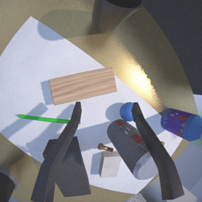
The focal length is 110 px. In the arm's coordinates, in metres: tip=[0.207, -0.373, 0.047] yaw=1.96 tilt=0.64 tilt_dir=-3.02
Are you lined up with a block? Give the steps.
Block: at (82, 85)
Where the gripper would land, going straight down: (97, 99)
Gap right in the image ≈ -0.030 m
Gap up in the image ≈ 0.027 m
Image right, in the arm's axes = (cos(yaw), sin(yaw)) = (cos(1.96), sin(1.96)) = (-0.379, 0.925)
Image up, in the arm's axes = (-sin(yaw), cos(yaw)) = (-0.925, -0.379)
Move = gap right × image right + gap up × image up = -0.030 × (-0.379, 0.925) + 0.027 × (-0.925, -0.379) = (-0.014, -0.038) m
Target = tip + move = (0.207, -0.373) + (-0.014, -0.038) = (0.193, -0.411) m
Length of the move = √((-0.014)² + (-0.038)²) = 0.040 m
Lined up (within 0.02 m)? 0.040 ≥ 0.02, so no
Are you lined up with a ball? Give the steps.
Ball: at (127, 111)
Where the gripper would land, going straight down: (97, 99)
Gap right in the image ≈ 0.050 m
Gap up in the image ≈ -0.020 m
Image right, in the arm's axes = (cos(yaw), sin(yaw)) = (cos(1.96), sin(1.96)) = (-0.379, 0.925)
Image up, in the arm's axes = (-sin(yaw), cos(yaw)) = (-0.925, -0.379)
Move = gap right × image right + gap up × image up = 0.050 × (-0.379, 0.925) + (-0.020) × (-0.925, -0.379) = (0.000, 0.054) m
Target = tip + move = (0.207, -0.373) + (0.000, 0.054) = (0.207, -0.319) m
Length of the move = √(0.000² + 0.054²) = 0.054 m
Lined up (within 0.02 m)? 0.054 ≥ 0.02, so no
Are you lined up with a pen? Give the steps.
Pen: at (43, 119)
Where the gripper would land, going straight down: (97, 99)
Gap right in the image ≈ -0.108 m
Gap up in the image ≈ -0.039 m
Image right, in the arm's axes = (cos(yaw), sin(yaw)) = (cos(1.96), sin(1.96)) = (-0.379, 0.925)
Image up, in the arm's axes = (-sin(yaw), cos(yaw)) = (-0.925, -0.379)
Move = gap right × image right + gap up × image up = -0.108 × (-0.379, 0.925) + (-0.039) × (-0.925, -0.379) = (0.077, -0.085) m
Target = tip + move = (0.207, -0.373) + (0.077, -0.085) = (0.284, -0.458) m
Length of the move = √(0.077² + (-0.085)²) = 0.115 m
Lined up (within 0.02 m)? 0.115 ≥ 0.02, so no
